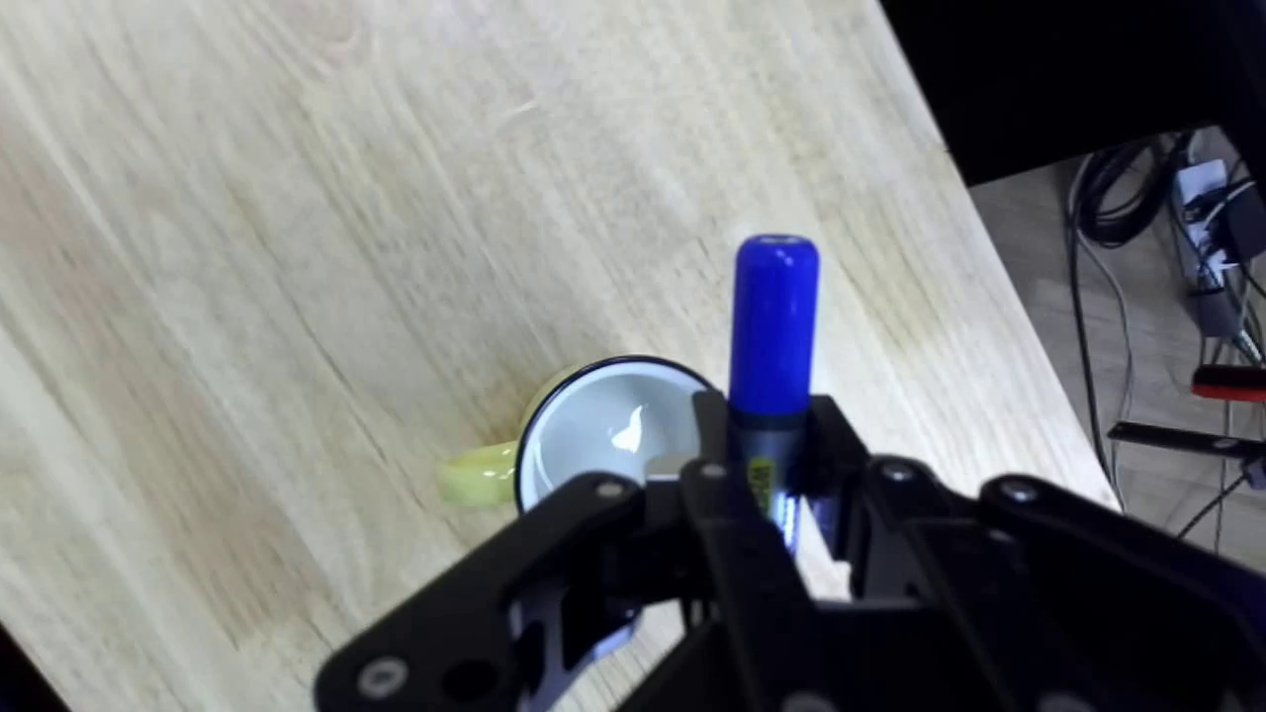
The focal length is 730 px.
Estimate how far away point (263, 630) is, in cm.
34.4
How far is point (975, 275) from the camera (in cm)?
41.4
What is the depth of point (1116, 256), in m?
1.362
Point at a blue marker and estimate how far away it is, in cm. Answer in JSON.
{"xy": [775, 275], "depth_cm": 15.3}
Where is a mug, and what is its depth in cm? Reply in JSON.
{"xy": [608, 418], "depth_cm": 31.4}
